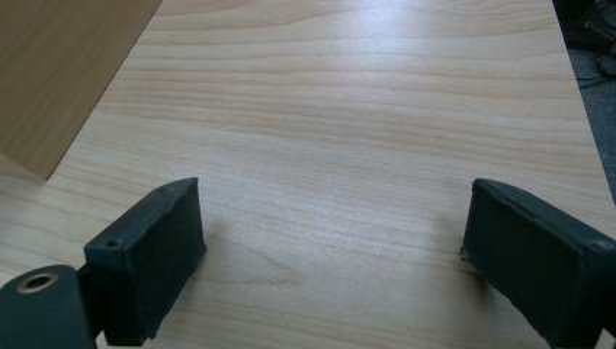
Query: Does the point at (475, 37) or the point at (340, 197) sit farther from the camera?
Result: the point at (475, 37)
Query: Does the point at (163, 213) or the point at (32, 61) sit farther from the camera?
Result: the point at (32, 61)
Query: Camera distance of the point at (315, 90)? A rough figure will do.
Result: approx. 13 cm
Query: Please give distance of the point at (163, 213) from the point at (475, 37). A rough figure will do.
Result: approx. 15 cm
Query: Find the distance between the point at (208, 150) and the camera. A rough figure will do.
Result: approx. 12 cm
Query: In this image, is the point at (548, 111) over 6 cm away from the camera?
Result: yes
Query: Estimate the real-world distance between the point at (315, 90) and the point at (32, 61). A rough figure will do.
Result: approx. 10 cm
